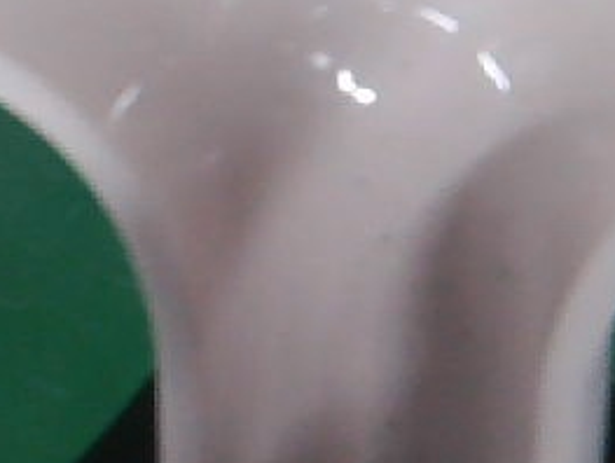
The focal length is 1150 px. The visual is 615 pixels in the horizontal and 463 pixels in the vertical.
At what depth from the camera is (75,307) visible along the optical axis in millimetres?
199

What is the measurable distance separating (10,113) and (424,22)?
69mm

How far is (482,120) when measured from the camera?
0.379 feet

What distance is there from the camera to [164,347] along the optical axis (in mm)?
133

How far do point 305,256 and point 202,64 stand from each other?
0.02 m

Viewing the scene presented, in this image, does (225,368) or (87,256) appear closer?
(225,368)

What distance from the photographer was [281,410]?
10.5 centimetres

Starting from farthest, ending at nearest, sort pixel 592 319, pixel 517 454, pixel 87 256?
pixel 87 256 > pixel 592 319 > pixel 517 454

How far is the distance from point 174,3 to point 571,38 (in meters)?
0.04

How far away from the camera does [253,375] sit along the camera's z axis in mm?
108

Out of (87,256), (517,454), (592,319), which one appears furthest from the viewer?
(87,256)

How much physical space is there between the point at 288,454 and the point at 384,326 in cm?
1.7

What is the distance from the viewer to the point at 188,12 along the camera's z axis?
4.68 inches

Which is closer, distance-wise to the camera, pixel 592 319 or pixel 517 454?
pixel 517 454

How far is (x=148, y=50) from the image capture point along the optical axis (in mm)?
119

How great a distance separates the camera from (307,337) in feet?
0.37

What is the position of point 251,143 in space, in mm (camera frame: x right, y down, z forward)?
(-6, -9, 118)

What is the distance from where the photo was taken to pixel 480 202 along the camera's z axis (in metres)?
0.12

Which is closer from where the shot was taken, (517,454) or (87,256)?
(517,454)

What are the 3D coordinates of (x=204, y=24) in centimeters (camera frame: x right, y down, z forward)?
(-1.1, -2.1, 11.9)

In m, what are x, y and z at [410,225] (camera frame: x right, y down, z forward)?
(0.010, -0.001, 0.115)

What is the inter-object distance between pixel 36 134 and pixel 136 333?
3.4 cm

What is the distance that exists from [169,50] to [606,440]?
58mm
